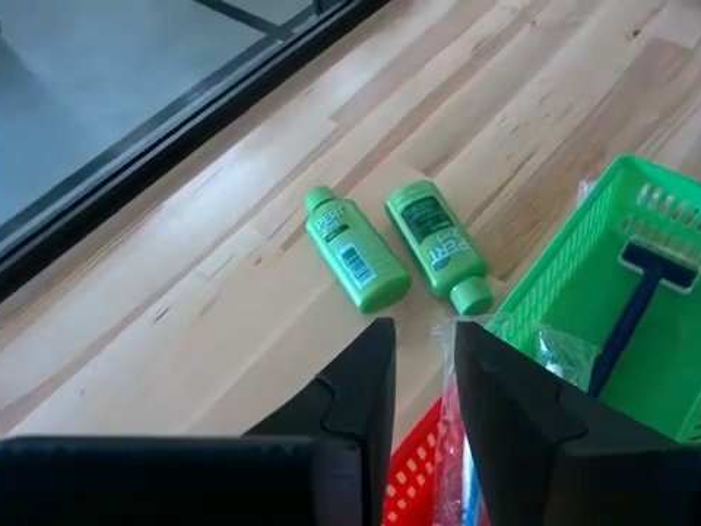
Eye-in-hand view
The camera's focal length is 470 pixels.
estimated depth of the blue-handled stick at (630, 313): 25.9cm.
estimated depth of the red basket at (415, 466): 20.0cm.
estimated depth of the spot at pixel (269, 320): 30.8cm.
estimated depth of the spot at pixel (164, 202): 38.2cm.
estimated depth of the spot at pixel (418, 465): 20.1cm.
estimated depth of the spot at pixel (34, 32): 239.6cm.
